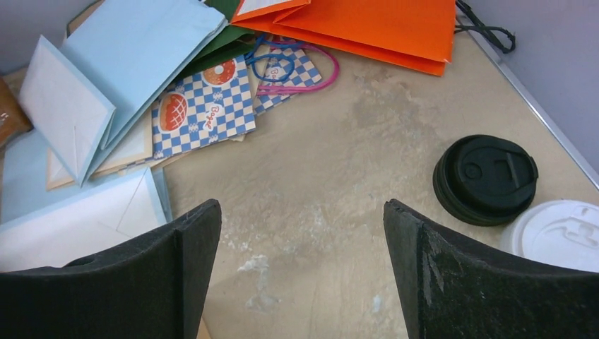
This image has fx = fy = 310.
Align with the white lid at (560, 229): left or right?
right
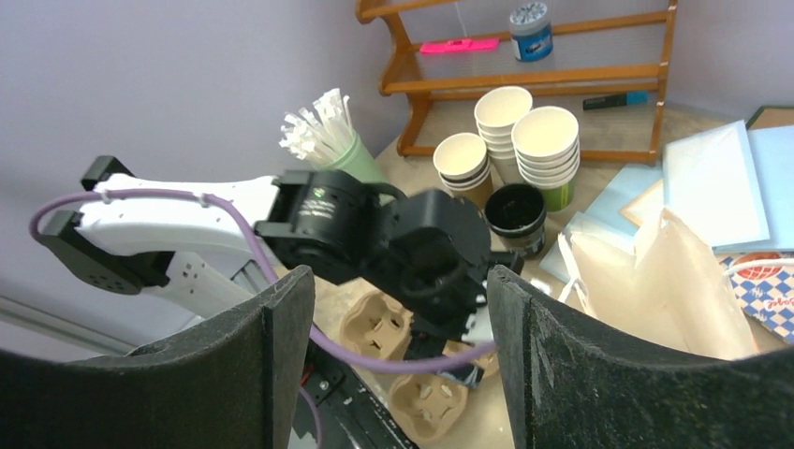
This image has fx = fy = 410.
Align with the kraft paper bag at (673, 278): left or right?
right
